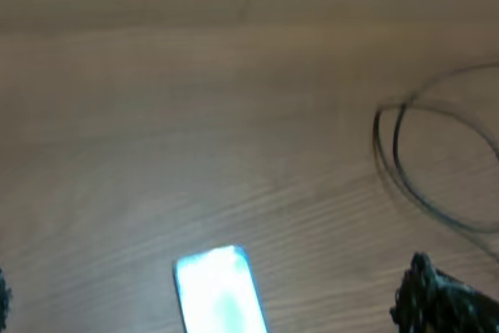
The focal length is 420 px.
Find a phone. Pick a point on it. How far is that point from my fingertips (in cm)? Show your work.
Where the fingertips would meet: pixel (205, 284), depth ~ 9.5 cm
Phone: pixel (224, 320), depth ~ 38.8 cm
Forward = object depth - fingertip depth = 38.8 - 9.5 = 29.3 cm
Right of the fingertips ~ 1.5 cm
Down from the fingertips ~ 13.8 cm
Total distance = sqrt(forward**2 + right**2 + down**2) = sqrt(29.3**2 + 1.5**2 + 13.8**2) = 32.4 cm
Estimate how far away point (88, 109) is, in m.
0.48
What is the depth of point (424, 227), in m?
0.50
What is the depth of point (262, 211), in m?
0.46
